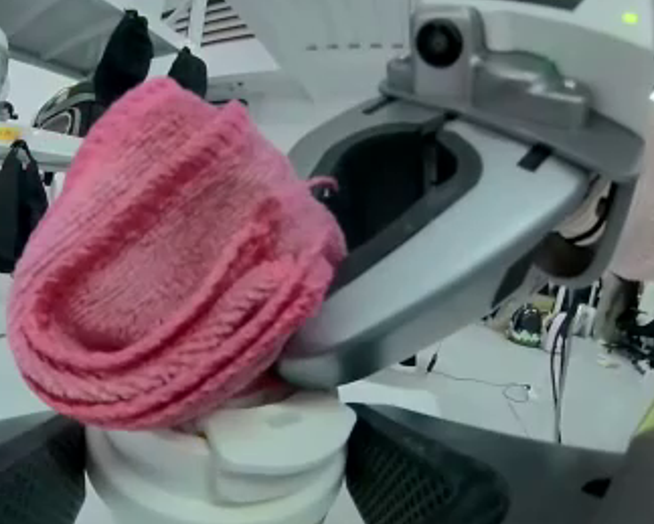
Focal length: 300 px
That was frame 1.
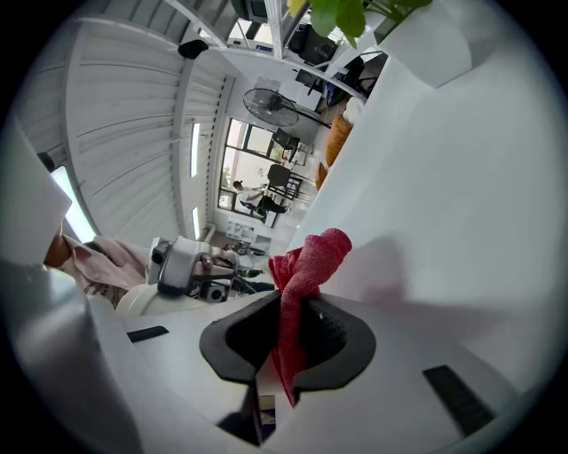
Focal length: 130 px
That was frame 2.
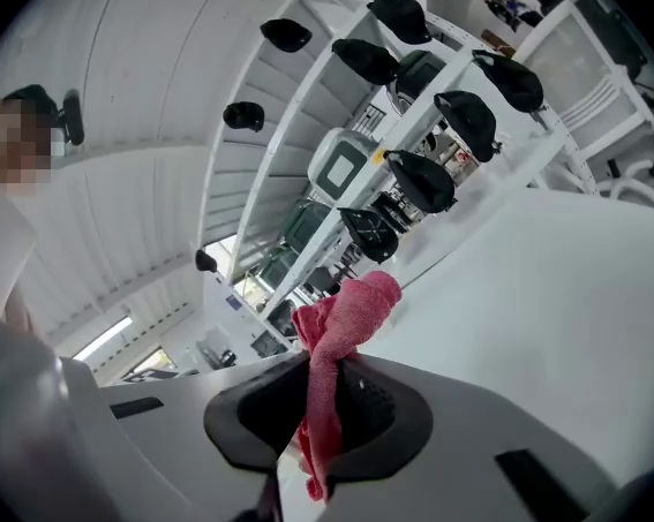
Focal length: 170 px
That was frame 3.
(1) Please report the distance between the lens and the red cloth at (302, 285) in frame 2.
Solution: 8.6 centimetres or so.
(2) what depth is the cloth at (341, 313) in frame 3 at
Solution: About 9.7 centimetres from the camera.
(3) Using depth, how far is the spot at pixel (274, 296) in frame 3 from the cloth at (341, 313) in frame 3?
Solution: I'd say 109.8 centimetres.
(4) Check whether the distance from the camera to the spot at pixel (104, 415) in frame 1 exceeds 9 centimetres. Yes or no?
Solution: No.
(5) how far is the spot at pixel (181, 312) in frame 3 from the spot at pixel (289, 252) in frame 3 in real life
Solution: It comes to 419.7 centimetres.
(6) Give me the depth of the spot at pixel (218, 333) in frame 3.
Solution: The camera is 359.8 centimetres from the spot at pixel (218, 333) in frame 3.
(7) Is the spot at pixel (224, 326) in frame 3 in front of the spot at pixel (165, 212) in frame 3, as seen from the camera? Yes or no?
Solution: No.
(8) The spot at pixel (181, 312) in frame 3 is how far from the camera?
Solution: About 340.4 centimetres.
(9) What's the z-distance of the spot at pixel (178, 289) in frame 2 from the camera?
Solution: It's roughly 9.0 centimetres from the lens.
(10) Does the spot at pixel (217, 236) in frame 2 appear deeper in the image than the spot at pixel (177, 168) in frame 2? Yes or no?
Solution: Yes.
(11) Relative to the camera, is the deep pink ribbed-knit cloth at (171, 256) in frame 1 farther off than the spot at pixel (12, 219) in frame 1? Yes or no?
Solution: No.
